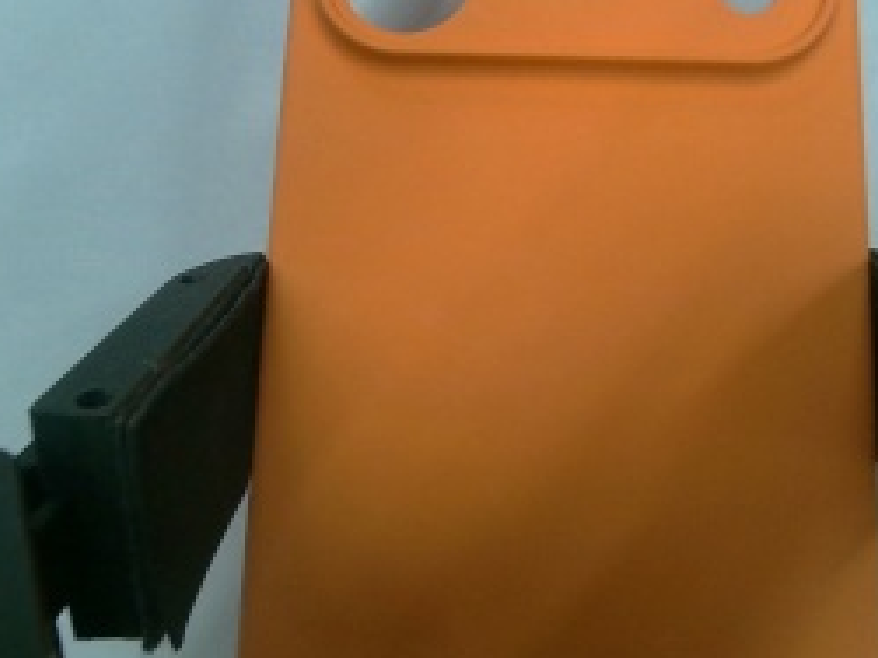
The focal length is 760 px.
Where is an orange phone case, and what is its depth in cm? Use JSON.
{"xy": [564, 481], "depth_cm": 8.1}
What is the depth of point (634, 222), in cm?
8.6
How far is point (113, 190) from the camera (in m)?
0.133
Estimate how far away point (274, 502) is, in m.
0.081
